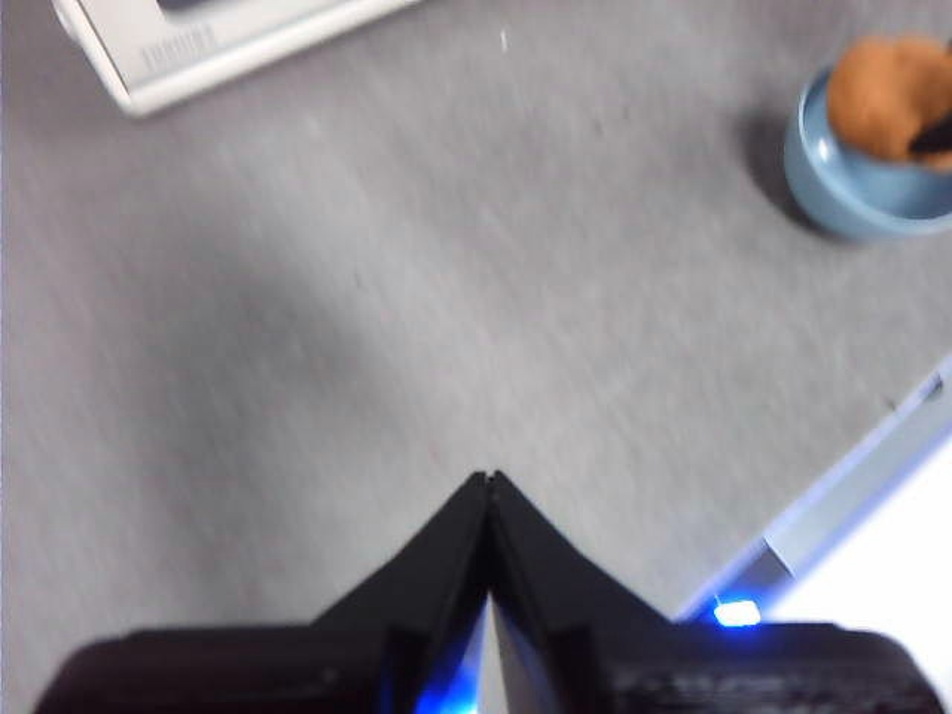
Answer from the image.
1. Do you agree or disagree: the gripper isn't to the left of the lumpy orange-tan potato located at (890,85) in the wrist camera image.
Disagree
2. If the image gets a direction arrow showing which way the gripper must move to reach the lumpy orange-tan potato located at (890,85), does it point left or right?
Right
